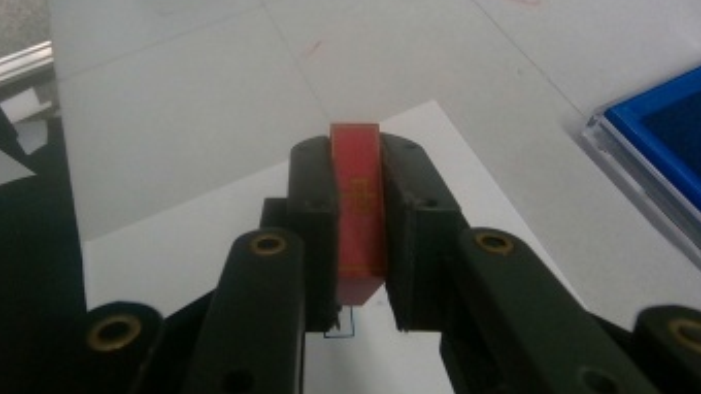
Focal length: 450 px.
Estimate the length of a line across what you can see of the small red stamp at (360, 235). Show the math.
Actual size ≈ 4.1 cm
Edge pixels: (354, 125), (364, 302)
Size in the image = sqrt((364 - 354)^2 + (302 - 125)^2) = 177 px
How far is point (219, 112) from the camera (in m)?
0.195
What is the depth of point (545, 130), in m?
0.175
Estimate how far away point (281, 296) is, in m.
0.060
